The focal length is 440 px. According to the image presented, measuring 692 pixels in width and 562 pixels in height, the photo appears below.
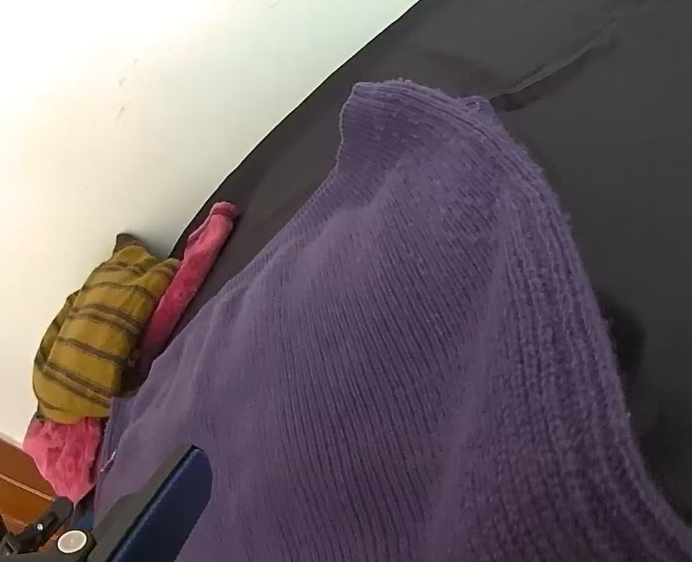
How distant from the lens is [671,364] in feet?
0.286

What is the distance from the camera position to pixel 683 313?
0.091 meters

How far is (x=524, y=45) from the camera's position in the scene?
0.226 meters

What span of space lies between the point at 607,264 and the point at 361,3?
52.6 centimetres

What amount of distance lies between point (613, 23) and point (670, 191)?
0.132 m

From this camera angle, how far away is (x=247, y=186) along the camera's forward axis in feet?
1.722

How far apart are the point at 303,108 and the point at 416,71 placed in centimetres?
24.8

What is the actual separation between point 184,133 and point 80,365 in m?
0.357

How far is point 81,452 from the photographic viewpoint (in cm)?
52.9

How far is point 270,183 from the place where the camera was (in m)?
0.455

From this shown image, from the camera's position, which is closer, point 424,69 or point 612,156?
point 612,156

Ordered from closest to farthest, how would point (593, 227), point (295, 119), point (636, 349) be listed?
point (636, 349) → point (593, 227) → point (295, 119)

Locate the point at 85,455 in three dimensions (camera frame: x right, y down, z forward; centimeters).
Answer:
(-38.8, 24.3, 52.7)

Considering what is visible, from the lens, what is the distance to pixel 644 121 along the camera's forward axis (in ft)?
0.429

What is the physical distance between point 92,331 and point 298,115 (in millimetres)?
378

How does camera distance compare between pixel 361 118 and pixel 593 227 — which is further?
pixel 361 118

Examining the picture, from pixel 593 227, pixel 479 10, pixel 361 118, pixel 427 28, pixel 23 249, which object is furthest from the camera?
pixel 23 249

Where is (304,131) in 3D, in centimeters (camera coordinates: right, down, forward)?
(-4.8, -16.5, 46.8)

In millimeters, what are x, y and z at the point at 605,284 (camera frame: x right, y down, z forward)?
(76, 0, 115)

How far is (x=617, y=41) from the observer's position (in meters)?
0.164

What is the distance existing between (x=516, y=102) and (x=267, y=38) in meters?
0.444

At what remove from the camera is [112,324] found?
500 mm

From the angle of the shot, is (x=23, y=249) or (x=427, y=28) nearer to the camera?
(x=427, y=28)
